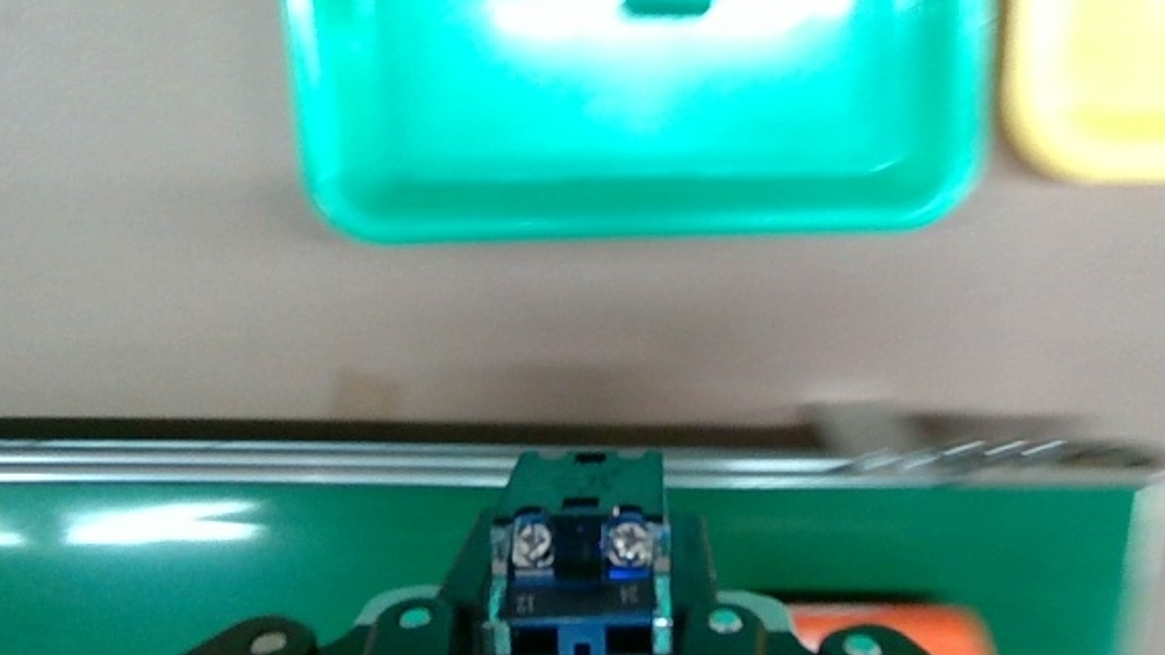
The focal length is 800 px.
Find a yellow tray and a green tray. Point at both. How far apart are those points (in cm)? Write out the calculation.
Yellow tray: pixel (1151, 52), depth ≈ 31.1 cm
Green tray: pixel (822, 104), depth ≈ 31.3 cm
Gap in the image plane ≈ 13.2 cm
Depth gap = 31.3 - 31.1 = 0.2 cm
Total distance = √(gap in the image plane² + depth gap²) = √(13.2² + 0.2²) = 13.2 cm
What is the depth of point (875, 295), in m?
0.33
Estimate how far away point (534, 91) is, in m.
0.31
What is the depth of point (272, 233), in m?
0.32
